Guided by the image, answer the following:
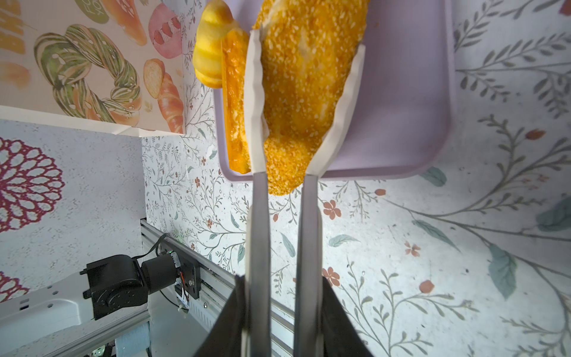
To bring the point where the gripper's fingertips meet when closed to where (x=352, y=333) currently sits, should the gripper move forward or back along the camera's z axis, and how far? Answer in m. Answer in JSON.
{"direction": "back", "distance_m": 0.032}

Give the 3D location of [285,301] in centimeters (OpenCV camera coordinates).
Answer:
(0.2, 14.6, 24.3)

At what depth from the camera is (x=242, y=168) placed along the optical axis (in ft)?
0.77

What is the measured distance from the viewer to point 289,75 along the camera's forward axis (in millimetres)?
115

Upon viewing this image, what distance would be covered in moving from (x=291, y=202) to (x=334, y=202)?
0.05m

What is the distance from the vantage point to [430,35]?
0.13m

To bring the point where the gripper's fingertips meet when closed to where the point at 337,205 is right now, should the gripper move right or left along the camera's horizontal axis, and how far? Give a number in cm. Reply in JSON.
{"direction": "right", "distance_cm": 5.2}

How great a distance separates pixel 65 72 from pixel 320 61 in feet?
1.00

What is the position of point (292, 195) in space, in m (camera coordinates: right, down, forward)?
(0.010, 0.023, 0.224)

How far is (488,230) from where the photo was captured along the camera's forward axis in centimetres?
12.3

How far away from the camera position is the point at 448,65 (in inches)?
5.03

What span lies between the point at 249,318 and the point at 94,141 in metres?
0.75

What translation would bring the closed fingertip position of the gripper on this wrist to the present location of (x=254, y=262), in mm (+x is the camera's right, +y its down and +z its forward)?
(-10, -20, -21)

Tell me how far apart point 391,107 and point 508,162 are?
0.241ft

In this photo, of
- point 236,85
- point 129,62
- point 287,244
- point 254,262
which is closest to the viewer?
point 254,262

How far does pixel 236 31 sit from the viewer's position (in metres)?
0.17

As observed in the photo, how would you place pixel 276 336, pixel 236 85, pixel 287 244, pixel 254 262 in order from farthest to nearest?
pixel 276 336
pixel 287 244
pixel 236 85
pixel 254 262

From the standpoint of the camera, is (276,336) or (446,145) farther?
(276,336)

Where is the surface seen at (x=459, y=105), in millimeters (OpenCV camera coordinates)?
(113, -41, 128)

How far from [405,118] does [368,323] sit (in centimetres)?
16.6

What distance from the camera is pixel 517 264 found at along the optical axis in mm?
116

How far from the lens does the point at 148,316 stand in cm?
65.9

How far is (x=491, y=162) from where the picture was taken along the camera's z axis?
4.74 inches

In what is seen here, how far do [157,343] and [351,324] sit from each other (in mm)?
816

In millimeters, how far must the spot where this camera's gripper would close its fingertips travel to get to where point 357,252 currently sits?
110

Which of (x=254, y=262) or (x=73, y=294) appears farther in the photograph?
(x=73, y=294)
